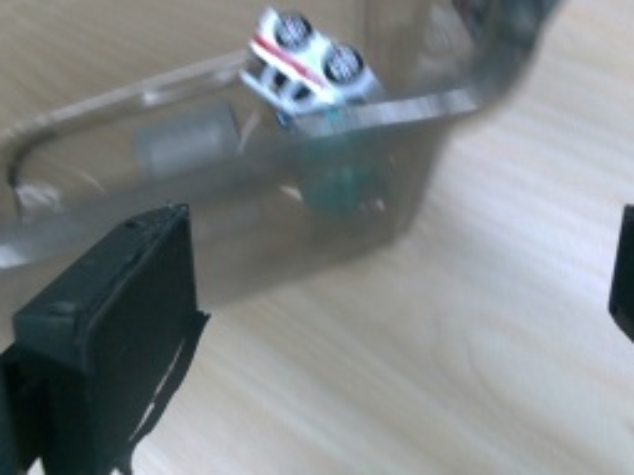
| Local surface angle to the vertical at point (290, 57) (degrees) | 59 |
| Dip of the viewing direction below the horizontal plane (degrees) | 69 |
